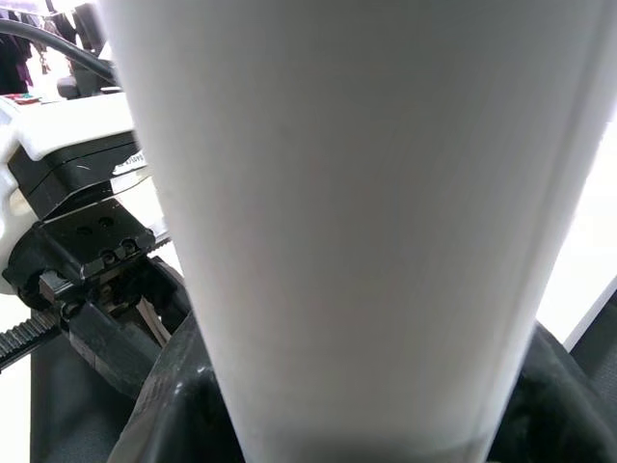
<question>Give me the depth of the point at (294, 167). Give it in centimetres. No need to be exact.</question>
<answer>4</answer>
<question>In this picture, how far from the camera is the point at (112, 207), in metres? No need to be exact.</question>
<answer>0.15</answer>
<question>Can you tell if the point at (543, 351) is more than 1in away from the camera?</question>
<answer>Yes.</answer>
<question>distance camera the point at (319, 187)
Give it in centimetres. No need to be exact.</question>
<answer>4</answer>
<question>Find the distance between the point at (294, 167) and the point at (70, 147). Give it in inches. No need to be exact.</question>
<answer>4</answer>
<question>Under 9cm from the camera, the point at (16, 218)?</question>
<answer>No.</answer>
